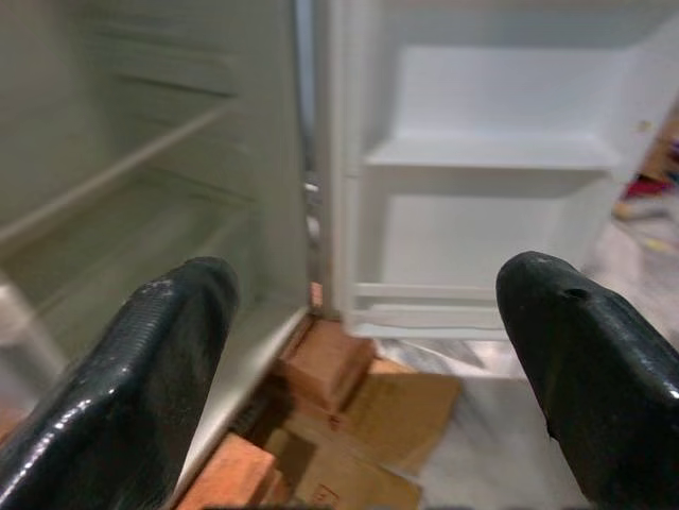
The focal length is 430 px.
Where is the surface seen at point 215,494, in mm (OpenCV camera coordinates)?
(-186, 349, 616)

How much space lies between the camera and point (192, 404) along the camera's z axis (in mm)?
78

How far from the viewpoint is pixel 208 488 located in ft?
2.04

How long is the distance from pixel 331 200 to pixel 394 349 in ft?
1.84

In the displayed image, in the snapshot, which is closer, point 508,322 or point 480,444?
point 508,322

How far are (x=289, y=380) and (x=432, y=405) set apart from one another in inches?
12.29

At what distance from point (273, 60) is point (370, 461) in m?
0.74

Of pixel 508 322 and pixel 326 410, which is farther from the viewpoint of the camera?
pixel 326 410

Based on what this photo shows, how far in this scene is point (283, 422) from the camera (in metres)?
0.91

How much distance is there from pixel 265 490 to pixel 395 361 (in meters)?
0.45

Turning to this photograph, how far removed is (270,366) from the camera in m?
0.79

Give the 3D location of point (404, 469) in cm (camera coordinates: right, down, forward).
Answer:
(11.7, 42.2, 83.6)

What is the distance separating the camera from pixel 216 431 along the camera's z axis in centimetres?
66.4

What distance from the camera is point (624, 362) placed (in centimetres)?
6.2

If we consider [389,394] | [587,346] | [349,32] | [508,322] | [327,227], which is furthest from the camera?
[389,394]

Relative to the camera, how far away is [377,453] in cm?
86.1

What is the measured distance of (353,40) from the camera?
1.512ft

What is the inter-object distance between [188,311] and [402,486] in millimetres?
873

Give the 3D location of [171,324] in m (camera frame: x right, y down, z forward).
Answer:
(-0.028, 0.011, 0.068)

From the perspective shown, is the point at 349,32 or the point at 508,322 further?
the point at 349,32

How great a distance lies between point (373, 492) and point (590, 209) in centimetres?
62.8

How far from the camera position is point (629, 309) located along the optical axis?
0.07 m

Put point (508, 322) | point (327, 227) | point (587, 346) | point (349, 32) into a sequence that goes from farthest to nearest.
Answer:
point (327, 227) > point (349, 32) > point (508, 322) > point (587, 346)
